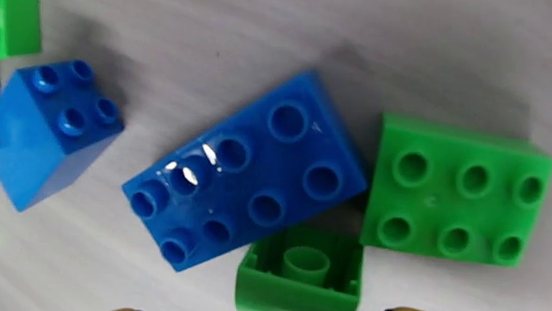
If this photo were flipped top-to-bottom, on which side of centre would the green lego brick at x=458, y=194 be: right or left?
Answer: Right.
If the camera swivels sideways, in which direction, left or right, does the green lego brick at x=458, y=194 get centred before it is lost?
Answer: Right.
